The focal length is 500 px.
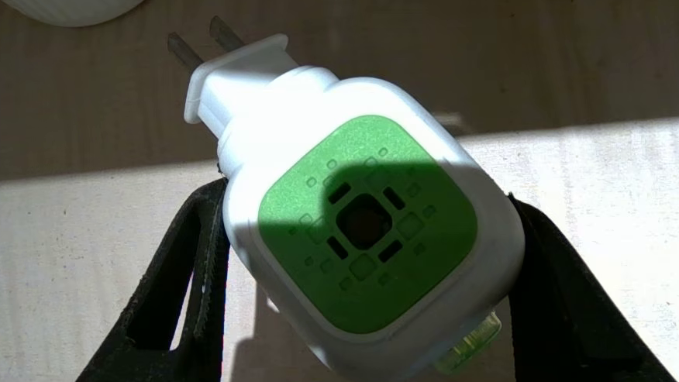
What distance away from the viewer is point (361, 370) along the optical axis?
3.47 inches

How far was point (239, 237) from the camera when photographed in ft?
0.32

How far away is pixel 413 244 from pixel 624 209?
0.407 ft

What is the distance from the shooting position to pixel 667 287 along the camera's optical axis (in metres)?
0.17

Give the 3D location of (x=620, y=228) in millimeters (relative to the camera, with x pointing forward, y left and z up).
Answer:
(179, -99, -14)

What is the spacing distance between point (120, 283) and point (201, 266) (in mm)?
115

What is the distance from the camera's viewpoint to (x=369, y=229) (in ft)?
0.31

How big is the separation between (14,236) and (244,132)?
0.496 ft

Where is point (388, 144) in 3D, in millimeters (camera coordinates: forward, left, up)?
(97, -9, 9)

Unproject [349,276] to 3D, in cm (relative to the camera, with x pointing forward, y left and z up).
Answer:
(9.0, -0.2, -1.5)

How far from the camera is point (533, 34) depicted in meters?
0.19

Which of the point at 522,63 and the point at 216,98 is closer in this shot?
the point at 216,98

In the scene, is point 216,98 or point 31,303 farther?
point 31,303

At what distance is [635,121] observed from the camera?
0.600 feet

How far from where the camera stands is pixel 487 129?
18.6cm

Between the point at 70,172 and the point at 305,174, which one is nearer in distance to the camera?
the point at 305,174

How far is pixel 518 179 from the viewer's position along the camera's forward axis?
183mm

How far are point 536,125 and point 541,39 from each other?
0.03 metres

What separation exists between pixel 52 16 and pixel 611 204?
8.99 inches

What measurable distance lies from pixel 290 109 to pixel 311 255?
0.03 m

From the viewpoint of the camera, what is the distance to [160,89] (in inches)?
8.05
